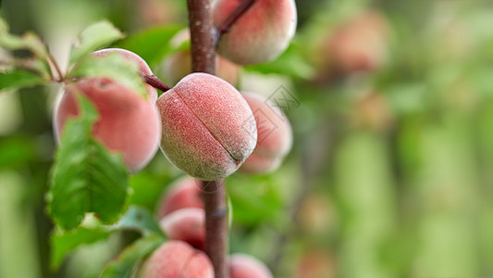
the green leaf at (86, 175) camera depth:
39.8 centimeters
the peach at (206, 127) breadth:
5.4 centimeters
the green leaf at (86, 175) grasp width:
3.5 centimeters
